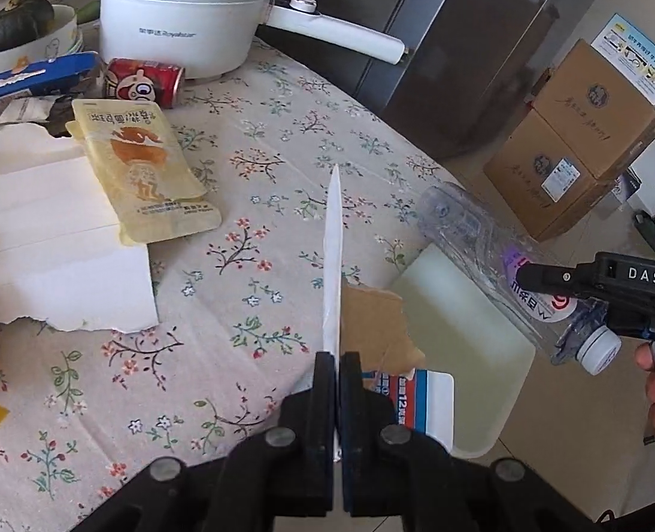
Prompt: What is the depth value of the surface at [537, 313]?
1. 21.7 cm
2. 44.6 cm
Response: 1

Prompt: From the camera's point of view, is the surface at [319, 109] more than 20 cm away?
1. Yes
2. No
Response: 1

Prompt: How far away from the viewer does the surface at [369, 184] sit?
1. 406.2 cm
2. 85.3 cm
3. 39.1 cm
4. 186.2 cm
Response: 3

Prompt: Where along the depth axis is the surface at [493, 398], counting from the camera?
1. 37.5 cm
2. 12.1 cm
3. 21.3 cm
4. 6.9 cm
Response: 1

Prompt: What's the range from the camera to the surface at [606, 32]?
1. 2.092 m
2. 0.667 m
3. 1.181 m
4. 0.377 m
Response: 2

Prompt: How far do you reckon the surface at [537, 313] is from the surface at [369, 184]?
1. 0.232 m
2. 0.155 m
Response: 1

